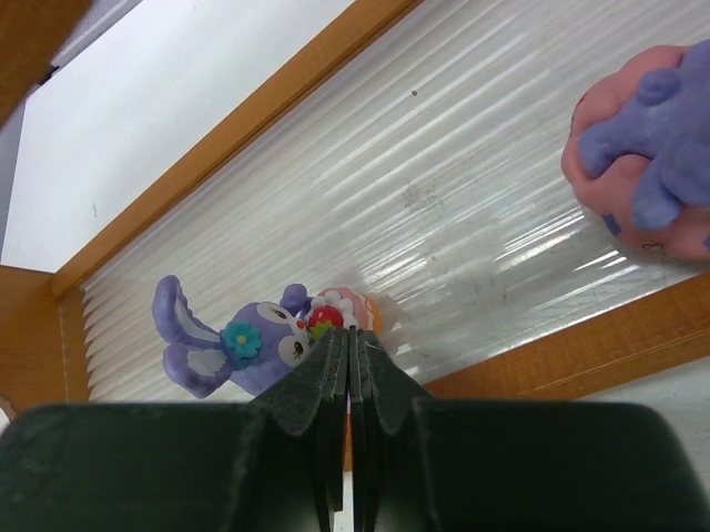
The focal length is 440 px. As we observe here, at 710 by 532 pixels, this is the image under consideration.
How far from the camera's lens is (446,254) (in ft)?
0.577

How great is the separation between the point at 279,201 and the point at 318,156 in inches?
1.28

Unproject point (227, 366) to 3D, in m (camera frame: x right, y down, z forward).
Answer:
(-0.037, 0.031, 0.131)

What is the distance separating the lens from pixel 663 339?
0.361 feet

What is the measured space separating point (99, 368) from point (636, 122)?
0.338 meters

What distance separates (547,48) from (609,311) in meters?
0.107

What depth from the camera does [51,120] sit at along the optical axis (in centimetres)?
44.8

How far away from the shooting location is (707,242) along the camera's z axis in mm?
109

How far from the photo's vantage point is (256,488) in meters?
0.037

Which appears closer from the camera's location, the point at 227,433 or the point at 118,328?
the point at 227,433

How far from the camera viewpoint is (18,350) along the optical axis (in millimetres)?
283

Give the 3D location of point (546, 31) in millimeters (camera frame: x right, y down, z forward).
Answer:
(76, -91, 169)

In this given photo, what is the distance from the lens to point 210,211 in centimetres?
26.4

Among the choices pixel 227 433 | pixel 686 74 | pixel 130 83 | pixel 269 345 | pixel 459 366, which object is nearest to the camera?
pixel 227 433

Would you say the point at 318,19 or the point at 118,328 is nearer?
the point at 318,19

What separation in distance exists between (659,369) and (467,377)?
0.053 m

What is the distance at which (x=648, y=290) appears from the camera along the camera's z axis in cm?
13.5
